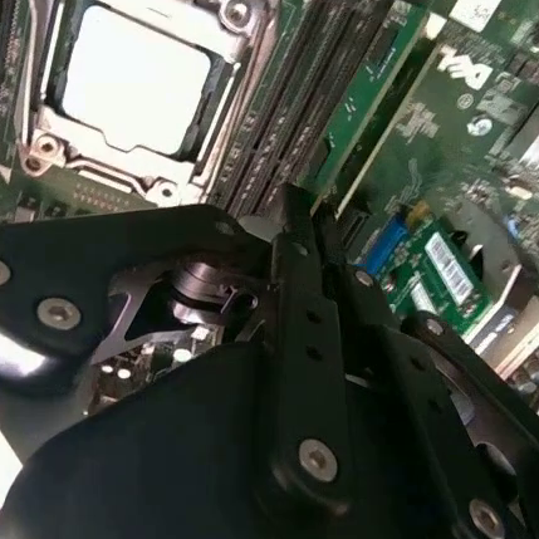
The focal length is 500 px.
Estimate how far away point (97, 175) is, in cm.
18.9
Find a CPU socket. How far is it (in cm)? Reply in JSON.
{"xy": [150, 49], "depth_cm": 16.3}
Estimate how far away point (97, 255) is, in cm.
8.9
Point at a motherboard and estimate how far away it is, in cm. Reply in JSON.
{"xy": [465, 96], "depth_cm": 18.0}
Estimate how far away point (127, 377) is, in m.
0.238
